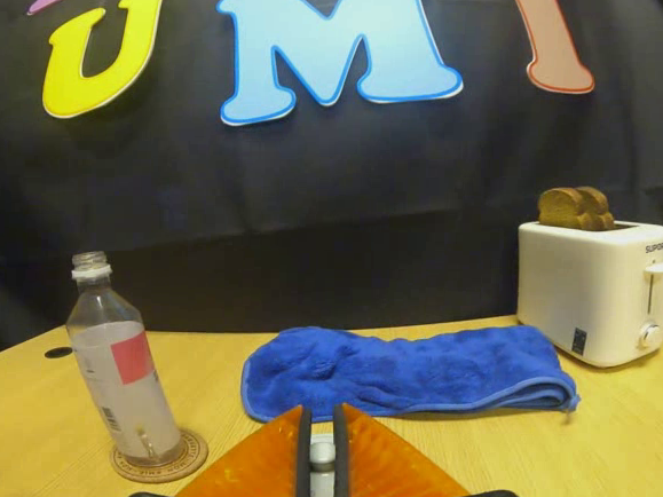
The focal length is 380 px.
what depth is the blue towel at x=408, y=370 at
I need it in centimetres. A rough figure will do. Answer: 35 cm
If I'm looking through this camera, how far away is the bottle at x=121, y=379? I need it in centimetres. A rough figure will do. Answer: 20 cm
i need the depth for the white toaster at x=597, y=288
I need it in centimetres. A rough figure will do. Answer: 30 cm
